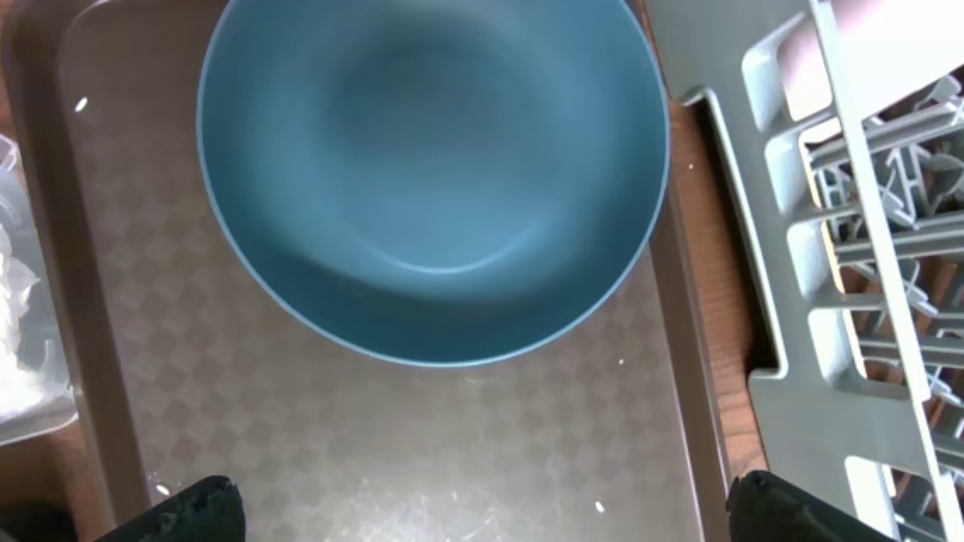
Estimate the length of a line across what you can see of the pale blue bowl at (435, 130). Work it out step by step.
Real size ≈ 19.6 cm
Edges: (206, 183), (665, 183)
Size in the image = 665 − 206 = 459 px
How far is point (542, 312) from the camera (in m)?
0.257
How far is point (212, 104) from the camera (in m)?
0.227
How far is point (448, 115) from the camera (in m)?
0.284
